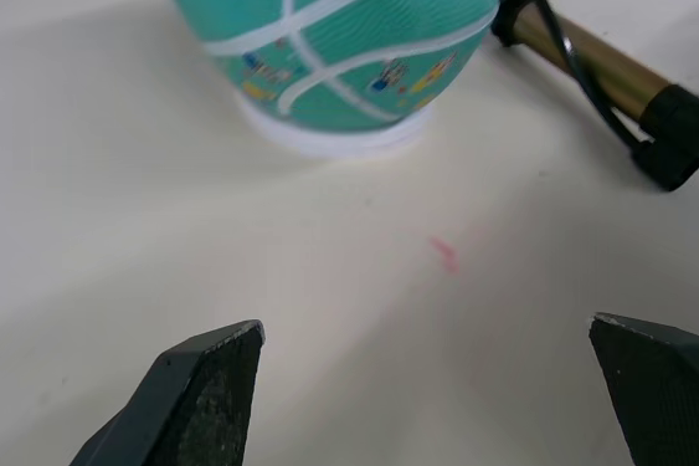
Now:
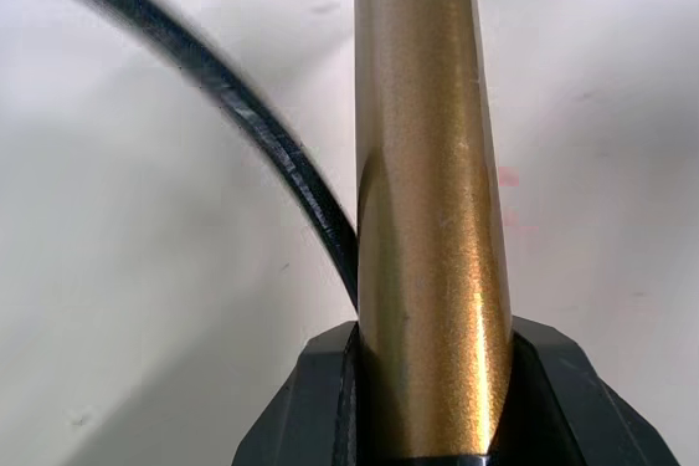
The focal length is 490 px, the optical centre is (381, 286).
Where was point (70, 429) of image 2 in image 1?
[490, 109]
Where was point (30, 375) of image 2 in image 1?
[470, 95]
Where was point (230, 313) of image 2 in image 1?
[543, 91]
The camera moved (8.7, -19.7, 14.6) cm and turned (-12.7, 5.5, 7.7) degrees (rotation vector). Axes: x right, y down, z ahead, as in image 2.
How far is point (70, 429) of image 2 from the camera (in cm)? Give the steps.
Same point in image 1: (490, 109)
Lens distortion: small
Corrected for the turn = (490, 109) rotated by (12.7, -5.5, -7.7) degrees = (417, -34)
Disparity in y = -34 − 429 = -463 px
Pixels from centre = -34 − 286 = -320 px
Depth = (focal length × move down − pixels from centre × move ahead) ÷ disparity = (490 × (-19.7) − (-320) × 14.6) ÷ (-463) = (-9653 − (-4672)) ÷ (-463) = -4981 ÷ (-463) = 10.8 cm
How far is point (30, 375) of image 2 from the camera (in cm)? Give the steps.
Same point in image 1: (470, 95)
Lens distortion: too large to triangulate
Estimated depth ≈ 11.0 cm
